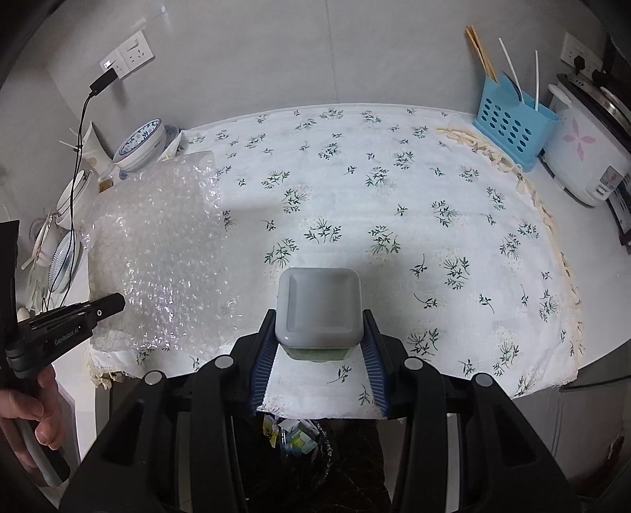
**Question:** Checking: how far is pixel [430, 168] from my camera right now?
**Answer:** 34.1 centimetres.

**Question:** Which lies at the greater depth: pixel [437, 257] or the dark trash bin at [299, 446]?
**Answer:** The dark trash bin at [299, 446].

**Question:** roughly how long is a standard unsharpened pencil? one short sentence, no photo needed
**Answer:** A standard new pencil is about 19 cm (7.5 inches) long.

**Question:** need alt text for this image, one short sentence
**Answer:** A black gripper reaches over a counter covered with a leaf-patterned white cloth, with bubble wrap on the left and a blue utensil basket on the right.

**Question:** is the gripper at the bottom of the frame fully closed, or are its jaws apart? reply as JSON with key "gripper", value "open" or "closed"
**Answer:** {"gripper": "open"}

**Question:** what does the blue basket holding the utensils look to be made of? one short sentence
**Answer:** It looks like it's made of plastic.

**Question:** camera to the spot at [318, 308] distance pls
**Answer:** 10.8 centimetres.

